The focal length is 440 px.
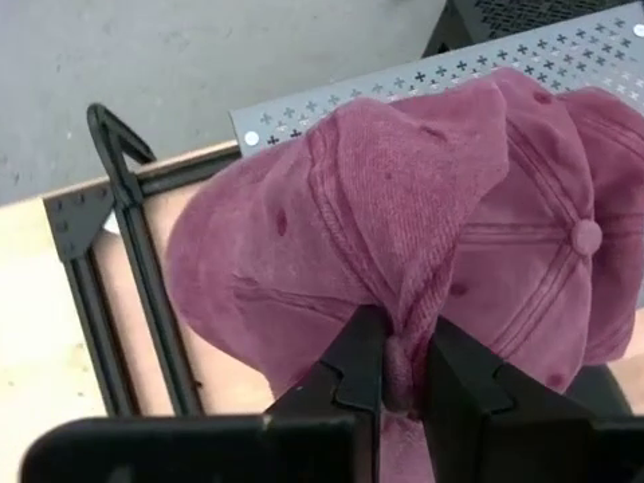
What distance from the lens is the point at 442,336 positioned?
8.5 centimetres

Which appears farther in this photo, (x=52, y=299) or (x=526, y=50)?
(x=52, y=299)

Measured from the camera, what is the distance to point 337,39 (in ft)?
4.378

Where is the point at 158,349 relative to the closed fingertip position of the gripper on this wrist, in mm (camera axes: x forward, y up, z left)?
(290, -77, 163)

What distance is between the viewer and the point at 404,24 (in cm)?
134.2

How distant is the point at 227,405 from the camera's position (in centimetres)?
41.2

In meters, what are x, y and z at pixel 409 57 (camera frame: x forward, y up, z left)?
(1.335, 0.573, -0.276)

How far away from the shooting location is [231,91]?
4.322ft

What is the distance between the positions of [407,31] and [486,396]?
1.468 meters

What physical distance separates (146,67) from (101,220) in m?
1.089

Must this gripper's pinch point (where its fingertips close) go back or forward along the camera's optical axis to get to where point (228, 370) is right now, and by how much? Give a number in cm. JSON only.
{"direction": "forward", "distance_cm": 30.7}

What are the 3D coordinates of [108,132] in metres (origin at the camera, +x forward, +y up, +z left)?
(0.407, 0.098, 0.192)

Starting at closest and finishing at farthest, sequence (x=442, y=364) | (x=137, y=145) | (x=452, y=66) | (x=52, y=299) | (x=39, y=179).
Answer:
(x=442, y=364), (x=452, y=66), (x=52, y=299), (x=137, y=145), (x=39, y=179)

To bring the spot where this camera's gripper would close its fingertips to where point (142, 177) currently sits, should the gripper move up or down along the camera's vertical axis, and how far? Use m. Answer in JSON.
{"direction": "up", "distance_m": 0.080}

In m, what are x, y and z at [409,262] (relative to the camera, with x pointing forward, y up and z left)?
(0.085, -0.004, -0.018)

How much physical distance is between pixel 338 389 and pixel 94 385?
0.406 metres

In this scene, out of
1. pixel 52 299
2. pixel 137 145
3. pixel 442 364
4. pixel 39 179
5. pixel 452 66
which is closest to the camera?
pixel 442 364

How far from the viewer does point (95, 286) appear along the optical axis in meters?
0.404

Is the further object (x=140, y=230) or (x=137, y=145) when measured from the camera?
(x=137, y=145)

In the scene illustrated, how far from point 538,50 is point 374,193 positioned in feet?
0.946

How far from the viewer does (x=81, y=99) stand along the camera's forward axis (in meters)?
1.315

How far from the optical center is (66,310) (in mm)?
408

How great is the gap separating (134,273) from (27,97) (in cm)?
122.0

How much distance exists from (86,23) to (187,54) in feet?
1.006

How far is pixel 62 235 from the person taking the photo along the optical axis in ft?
1.324

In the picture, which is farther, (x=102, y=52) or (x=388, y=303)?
(x=102, y=52)

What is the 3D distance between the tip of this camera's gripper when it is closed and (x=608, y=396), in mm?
391
